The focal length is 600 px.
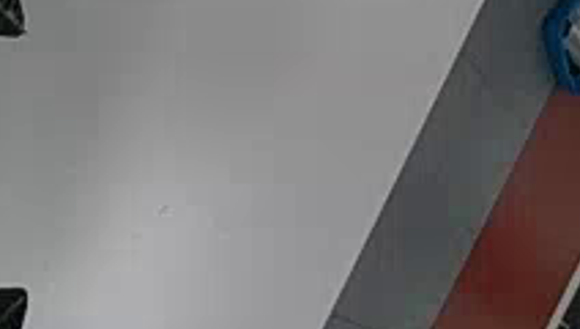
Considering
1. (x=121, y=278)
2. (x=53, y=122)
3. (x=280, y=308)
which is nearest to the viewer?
(x=53, y=122)

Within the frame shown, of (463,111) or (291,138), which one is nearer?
(291,138)

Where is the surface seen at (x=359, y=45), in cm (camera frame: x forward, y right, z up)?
(35.9, 4.1, 7.1)

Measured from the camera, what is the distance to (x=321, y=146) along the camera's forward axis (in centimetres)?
36.1

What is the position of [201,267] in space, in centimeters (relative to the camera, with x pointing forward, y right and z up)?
(32.9, -5.0, -5.7)

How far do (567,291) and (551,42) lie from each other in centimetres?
122.9

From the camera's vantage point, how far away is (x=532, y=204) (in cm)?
223.5

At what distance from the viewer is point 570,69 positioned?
77.98 inches

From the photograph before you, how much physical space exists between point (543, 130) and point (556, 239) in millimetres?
557

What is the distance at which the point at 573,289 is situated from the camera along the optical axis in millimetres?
2676

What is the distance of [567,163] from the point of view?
7.592 ft

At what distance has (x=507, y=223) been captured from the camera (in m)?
2.160

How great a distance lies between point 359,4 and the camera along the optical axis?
0.350m

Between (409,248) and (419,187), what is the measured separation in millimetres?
194

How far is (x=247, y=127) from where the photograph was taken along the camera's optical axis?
324 millimetres

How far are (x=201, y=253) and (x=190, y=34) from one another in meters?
0.120

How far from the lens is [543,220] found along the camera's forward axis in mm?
2324

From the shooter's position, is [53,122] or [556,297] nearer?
[53,122]

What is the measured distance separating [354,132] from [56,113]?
0.187 metres

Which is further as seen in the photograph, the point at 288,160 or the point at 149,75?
the point at 288,160

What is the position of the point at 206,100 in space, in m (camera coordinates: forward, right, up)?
(0.303, -0.043, 0.033)

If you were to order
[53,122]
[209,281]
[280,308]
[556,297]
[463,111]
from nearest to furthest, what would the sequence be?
[53,122]
[209,281]
[280,308]
[463,111]
[556,297]

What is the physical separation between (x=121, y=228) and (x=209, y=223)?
0.168 feet
